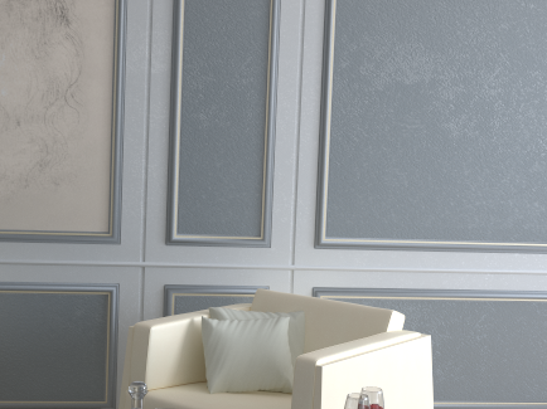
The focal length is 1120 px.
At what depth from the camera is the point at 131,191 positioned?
4.31 meters

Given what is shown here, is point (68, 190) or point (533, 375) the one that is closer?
point (68, 190)

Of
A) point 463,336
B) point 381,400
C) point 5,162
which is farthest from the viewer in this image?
point 463,336

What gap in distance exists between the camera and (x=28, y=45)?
4.20 m

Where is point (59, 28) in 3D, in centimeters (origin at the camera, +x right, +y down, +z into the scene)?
(-81, -67, 421)

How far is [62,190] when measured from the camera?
14.0 feet

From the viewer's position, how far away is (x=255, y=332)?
383 centimetres

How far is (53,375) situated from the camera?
4328mm

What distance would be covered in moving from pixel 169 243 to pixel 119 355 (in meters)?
0.48

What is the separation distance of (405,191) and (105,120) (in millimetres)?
1215

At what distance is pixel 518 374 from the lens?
4.61 metres

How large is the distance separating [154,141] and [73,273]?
0.60m

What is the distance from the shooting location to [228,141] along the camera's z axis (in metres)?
4.34

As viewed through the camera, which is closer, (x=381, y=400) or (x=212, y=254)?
(x=381, y=400)

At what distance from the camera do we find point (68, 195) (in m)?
4.27

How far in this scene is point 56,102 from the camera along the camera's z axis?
4231 mm

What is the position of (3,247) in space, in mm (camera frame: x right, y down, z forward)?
(-1031, 163, 4253)

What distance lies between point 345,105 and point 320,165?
0.84 feet

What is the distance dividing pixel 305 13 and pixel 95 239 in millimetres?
1196

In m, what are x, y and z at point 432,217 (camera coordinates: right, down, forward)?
(0.64, 0.05, 4.49)

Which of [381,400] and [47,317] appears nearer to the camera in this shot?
[381,400]

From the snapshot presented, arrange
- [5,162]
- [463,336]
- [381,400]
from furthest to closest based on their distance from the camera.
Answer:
1. [463,336]
2. [5,162]
3. [381,400]

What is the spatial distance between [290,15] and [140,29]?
581 millimetres
